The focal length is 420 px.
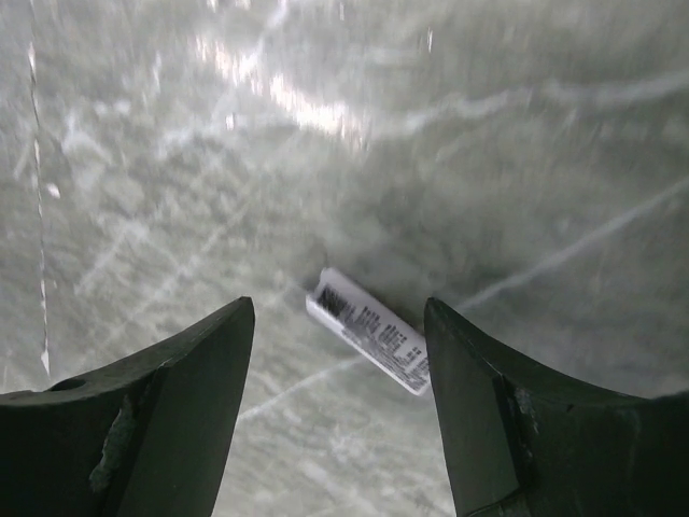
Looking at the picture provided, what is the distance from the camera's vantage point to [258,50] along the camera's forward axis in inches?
5.03

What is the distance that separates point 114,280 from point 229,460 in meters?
0.12

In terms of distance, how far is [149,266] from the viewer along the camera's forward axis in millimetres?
192

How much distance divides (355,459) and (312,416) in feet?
0.10

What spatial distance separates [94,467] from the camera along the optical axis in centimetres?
6.1

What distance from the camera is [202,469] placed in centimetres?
10.1

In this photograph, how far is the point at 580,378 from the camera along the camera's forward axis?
14.4 centimetres

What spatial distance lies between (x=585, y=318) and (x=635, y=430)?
0.332ft

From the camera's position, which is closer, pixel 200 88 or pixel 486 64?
pixel 486 64

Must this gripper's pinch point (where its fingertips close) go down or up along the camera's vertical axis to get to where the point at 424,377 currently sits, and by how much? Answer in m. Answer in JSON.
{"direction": "down", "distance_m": 0.029}

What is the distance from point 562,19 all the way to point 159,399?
0.12m

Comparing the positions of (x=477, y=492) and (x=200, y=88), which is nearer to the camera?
(x=477, y=492)

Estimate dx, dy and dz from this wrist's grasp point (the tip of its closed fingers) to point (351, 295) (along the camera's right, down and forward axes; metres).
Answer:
(0.005, -0.004, 0.011)

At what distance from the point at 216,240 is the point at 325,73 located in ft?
0.27

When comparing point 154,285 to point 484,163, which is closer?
point 484,163

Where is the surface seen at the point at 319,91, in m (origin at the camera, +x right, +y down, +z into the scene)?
(-0.010, -0.050, 0.128)

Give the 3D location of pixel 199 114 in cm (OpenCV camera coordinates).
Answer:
(-5.3, -4.9, 14.5)

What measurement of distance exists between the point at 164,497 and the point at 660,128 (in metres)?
0.14

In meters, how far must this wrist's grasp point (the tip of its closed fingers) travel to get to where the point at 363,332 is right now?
0.02

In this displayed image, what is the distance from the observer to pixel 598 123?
107mm

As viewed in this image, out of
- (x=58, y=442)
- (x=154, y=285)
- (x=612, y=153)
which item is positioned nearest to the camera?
(x=58, y=442)

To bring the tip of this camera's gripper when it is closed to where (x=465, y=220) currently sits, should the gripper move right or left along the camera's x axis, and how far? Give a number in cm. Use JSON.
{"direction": "right", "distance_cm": 4.0}

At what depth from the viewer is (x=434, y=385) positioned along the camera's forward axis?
0.13 m

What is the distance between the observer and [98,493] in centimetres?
6.5

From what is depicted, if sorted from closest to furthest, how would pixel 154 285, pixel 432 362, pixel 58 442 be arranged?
pixel 58 442 → pixel 432 362 → pixel 154 285

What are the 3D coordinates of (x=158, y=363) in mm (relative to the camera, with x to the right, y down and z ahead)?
(-40, 22, 87)

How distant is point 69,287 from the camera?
22.1 centimetres
